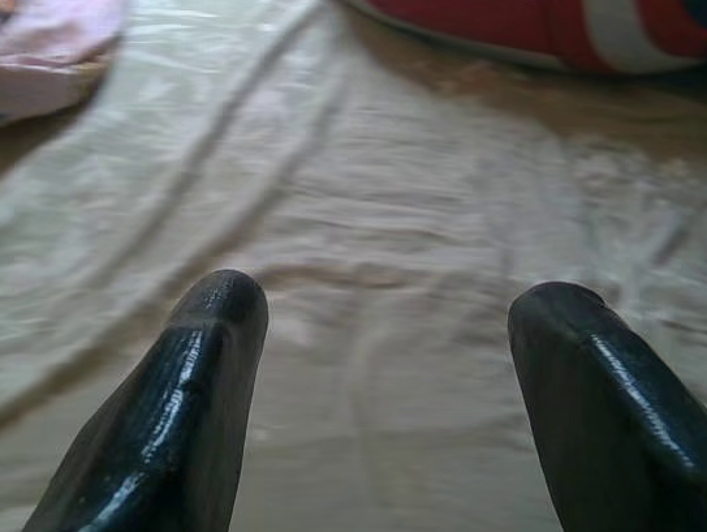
[request] distance from camera to point <534, 134> (metres)?
[reply] 0.659 m
[request] Is point <555, 321> nearer to the point the photo was taken from than point <611, 14>? Yes or no?
[reply] Yes
[request] Distance from camera: which is greater, point <123, 28> or point <555, 494>?
[reply] Point <123, 28>
[request] how far away is point <77, 3> from the camera in this shot
In metres, please.
[reply] 0.537 m
[request] Say the depth of point <246, 177>. In metres, please.
[reply] 0.497 m
[request] need distance point <534, 134> to point <246, 177>
In metres, please.
[reply] 0.374 m
